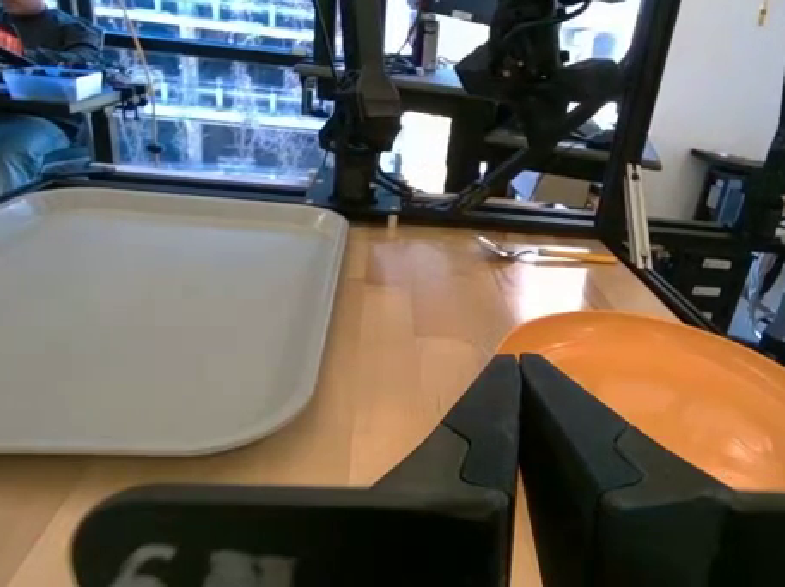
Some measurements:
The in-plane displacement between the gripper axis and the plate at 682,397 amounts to 15.7 cm right and 17.1 cm down.
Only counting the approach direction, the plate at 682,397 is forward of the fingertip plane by 27.1 cm.
